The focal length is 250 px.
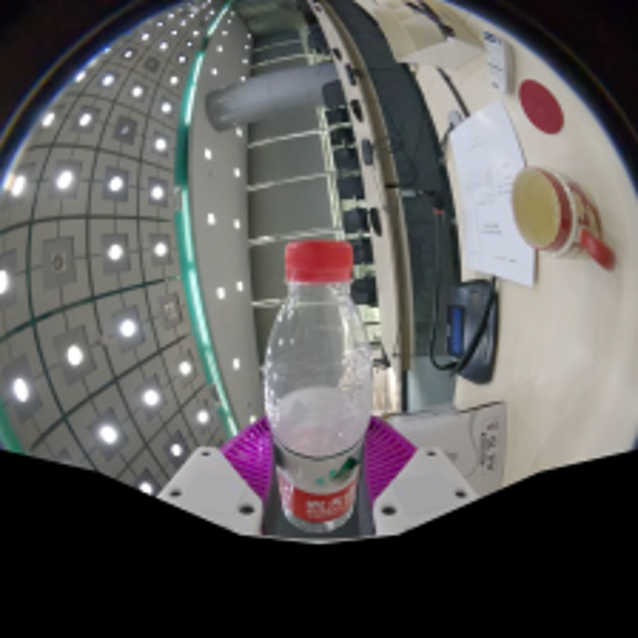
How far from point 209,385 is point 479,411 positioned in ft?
11.672

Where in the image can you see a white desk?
(568, 328)

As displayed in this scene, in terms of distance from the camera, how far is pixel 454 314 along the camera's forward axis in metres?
0.467

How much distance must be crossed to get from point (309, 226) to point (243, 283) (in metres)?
1.807

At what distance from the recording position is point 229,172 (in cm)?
406.0

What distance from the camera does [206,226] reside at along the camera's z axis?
11.105ft

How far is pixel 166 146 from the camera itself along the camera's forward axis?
6.943ft

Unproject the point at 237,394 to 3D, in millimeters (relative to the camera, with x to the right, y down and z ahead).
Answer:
(-1437, 1335, 4019)

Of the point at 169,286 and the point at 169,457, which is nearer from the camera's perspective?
the point at 169,457

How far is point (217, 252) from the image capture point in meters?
3.765

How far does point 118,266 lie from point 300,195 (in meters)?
4.190

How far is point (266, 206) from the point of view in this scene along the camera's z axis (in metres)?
5.068

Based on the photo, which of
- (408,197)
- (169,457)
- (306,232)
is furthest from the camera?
(306,232)

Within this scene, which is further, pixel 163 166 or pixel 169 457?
pixel 163 166

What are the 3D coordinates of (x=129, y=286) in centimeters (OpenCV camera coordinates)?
(-183.7, -30.2, 184.8)

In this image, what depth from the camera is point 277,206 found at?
16.522 ft

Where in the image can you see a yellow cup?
(542, 206)

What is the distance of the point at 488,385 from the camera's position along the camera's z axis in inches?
15.74

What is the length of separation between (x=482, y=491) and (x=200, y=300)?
3651mm
